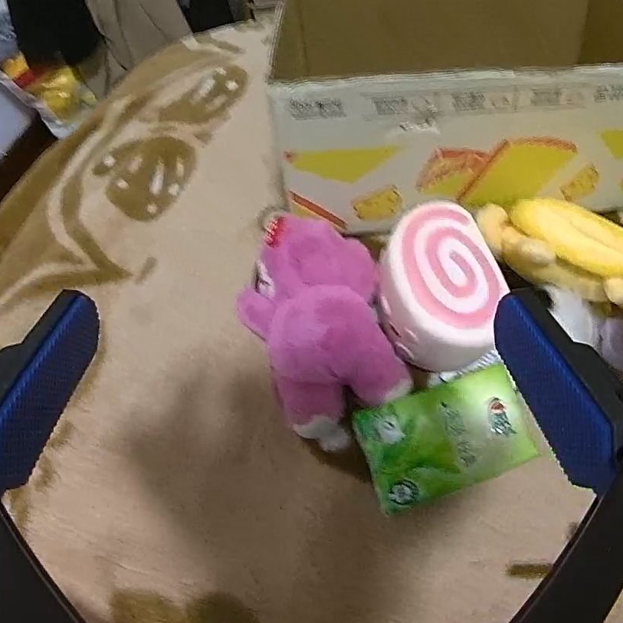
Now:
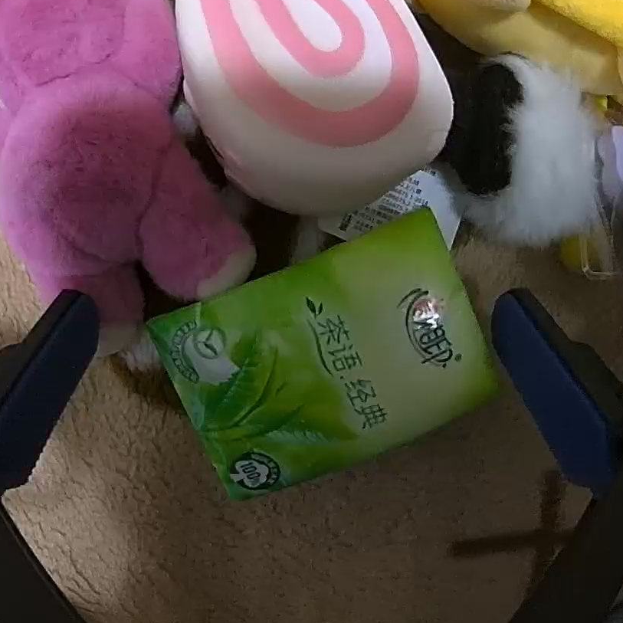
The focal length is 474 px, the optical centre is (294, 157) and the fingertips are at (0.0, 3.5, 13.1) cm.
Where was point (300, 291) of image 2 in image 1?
[437, 397]
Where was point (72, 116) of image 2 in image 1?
[327, 305]
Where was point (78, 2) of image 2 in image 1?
[329, 243]
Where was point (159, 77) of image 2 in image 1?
[367, 289]
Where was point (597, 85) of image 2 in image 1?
[594, 296]
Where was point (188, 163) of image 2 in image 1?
[381, 334]
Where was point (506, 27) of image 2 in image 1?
[544, 271]
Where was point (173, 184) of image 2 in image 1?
[377, 342]
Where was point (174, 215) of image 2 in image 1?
[377, 357]
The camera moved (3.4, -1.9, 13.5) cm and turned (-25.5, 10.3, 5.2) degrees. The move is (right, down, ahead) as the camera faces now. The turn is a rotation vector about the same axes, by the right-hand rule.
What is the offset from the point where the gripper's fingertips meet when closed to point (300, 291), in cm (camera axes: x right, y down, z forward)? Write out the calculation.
Match in image 1: (437, 397)
Lens distortion: too large to triangulate
Depth by eye ≈ 11.0 cm
Right of the camera = (x − centre x) × depth ÷ focal length = (300 − 294) × 11.0 ÷ 474 = 0.1 cm
Down from the camera = (y − centre y) × depth ÷ focal length = (291 − 157) × 11.0 ÷ 474 = 3.1 cm
From the fingertips = (right, down, depth) − fingertips = (0.1, 3.1, 11.0) − (0.0, 3.5, 13.1) = (0.1, -0.4, -2.1) cm
Would closing now pinch that exact spot? yes
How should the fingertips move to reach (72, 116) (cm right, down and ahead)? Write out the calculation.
Match in image 1: (327, 305)
Lens distortion: too large to triangulate
Depth by eye ≈ 11.3 cm
Right of the camera ≈ -5.8 cm
Down from the camera ≈ -1.1 cm
From the fingertips = (right, down, depth) − fingertips = (-5.8, -1.1, 11.3) − (0.0, 3.5, 13.1) = (-5.8, -4.6, -1.8) cm
Would closing now pinch that exact spot? no
